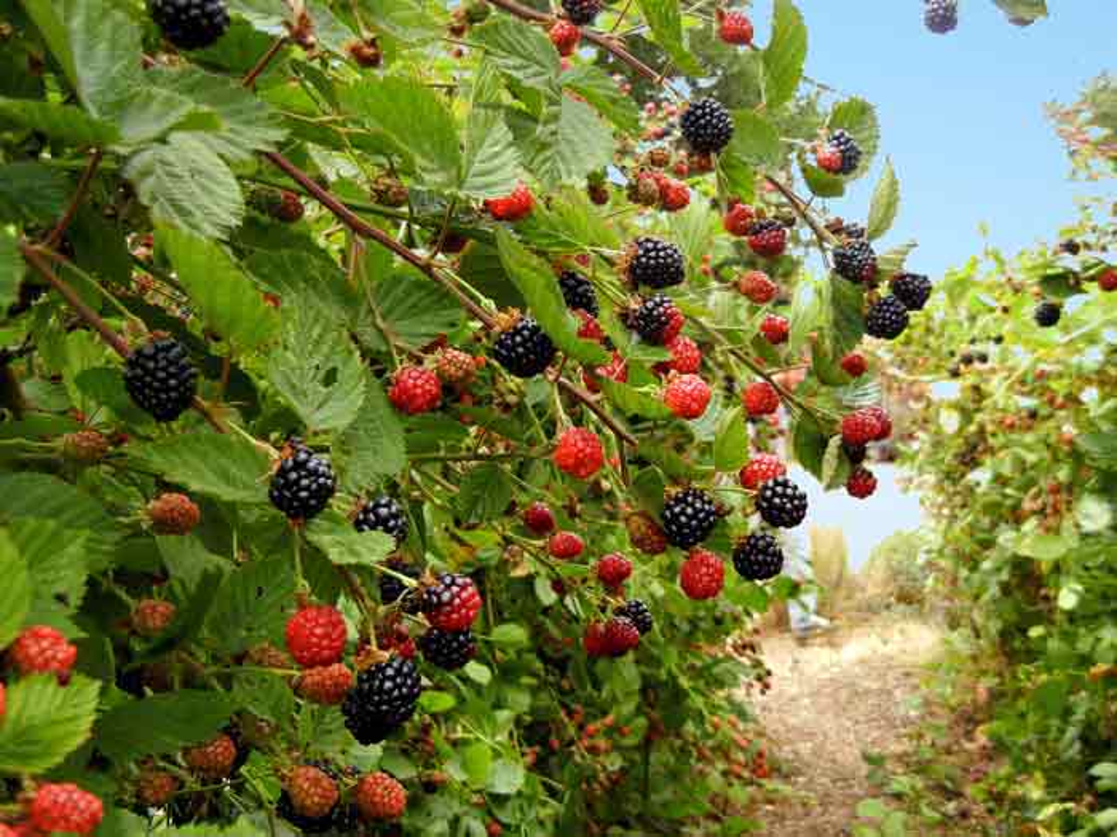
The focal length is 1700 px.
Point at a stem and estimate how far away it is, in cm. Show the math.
Position in the image: (74, 300)
Opposite edges: (19, 243), (128, 354)
Apparent size = √((128 − 19)² + (354 − 243)²) = 156 px
Actual size ≈ 4.2 cm
Distance from the camera = focal length × actual size / apparent size = 1700 × 4.2 / 156 = 45.8 cm
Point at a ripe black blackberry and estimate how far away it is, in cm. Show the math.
Position in the image: (382, 700)
Opposite edges: (353, 735), (410, 662)
Apparent size = √((410 − 353)² + (735 − 662)²) = 93 px
Actual size ≈ 2.7 cm
Distance from the camera = focal length × actual size / apparent size = 1700 × 2.7 / 93 = 49.4 cm
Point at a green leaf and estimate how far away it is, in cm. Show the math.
Position in the image: (208, 464)
Opposite edges: (130, 448), (265, 475)
Apparent size = √((265 − 130)² + (475 − 448)²) = 138 px
Actual size ≈ 3.7 cm
Distance from the camera = focal length × actual size / apparent size = 1700 × 3.7 / 138 = 45.6 cm
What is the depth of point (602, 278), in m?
0.573
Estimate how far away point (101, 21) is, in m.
0.442
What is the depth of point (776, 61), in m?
0.619
